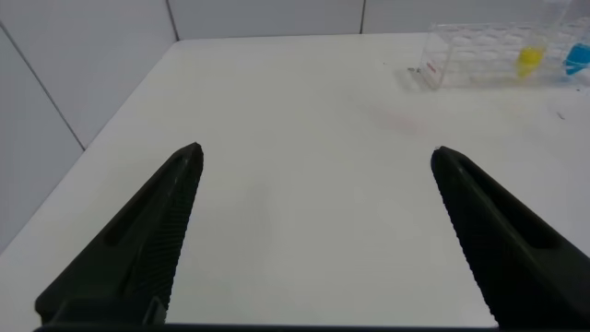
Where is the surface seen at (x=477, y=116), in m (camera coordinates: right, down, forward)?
(0.246, -0.063, 0.387)

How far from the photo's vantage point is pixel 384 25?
0.626 meters

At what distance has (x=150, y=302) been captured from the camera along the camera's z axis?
7.2 centimetres

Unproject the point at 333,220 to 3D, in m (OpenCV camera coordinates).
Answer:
(0.040, 0.051, 0.274)

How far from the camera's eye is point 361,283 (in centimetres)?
23.0

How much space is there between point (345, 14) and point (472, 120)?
36.0 cm

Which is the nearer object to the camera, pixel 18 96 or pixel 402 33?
pixel 18 96

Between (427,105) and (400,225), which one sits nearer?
(400,225)

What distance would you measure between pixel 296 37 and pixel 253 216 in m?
0.460

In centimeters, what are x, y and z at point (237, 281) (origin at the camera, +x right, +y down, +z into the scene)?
(-4.1, 9.2, 23.4)

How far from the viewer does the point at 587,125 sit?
1.200ft

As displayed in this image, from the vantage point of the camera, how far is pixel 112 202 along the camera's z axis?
0.298m

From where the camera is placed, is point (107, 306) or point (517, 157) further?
point (517, 157)

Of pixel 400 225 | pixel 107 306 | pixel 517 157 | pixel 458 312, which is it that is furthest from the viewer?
pixel 517 157

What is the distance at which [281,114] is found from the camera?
40.4 centimetres

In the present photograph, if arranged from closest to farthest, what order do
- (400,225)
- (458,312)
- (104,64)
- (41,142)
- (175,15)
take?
(458,312) → (400,225) → (41,142) → (104,64) → (175,15)

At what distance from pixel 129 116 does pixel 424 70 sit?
0.449 m

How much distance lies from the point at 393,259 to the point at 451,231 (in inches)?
2.51

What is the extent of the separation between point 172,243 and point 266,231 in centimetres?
18.4

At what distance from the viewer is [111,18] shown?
0.397m

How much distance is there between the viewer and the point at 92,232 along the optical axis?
10.68 inches

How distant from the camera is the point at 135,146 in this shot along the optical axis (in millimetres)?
362

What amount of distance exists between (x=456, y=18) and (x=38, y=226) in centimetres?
77.8
